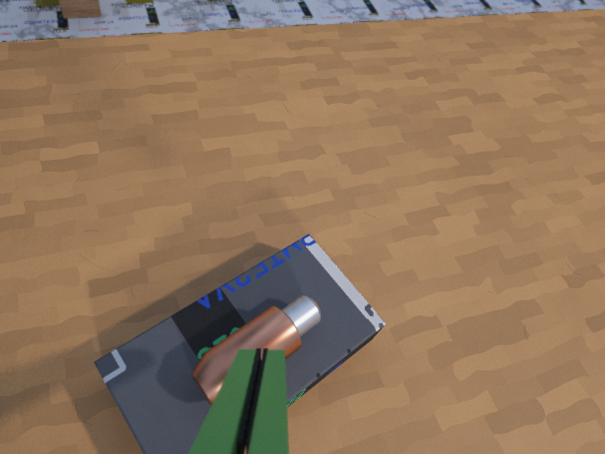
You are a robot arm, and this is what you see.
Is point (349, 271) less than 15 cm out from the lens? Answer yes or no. No
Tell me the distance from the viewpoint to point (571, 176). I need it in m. Maybe 0.278 m.
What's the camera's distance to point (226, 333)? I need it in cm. Roughly 16.6 cm from the viewpoint.
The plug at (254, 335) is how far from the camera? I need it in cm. It's 14.9 cm away.
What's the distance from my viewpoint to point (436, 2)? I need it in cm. It's 187.0 cm away.
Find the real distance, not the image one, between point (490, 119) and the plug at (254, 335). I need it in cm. I get 23.3 cm.
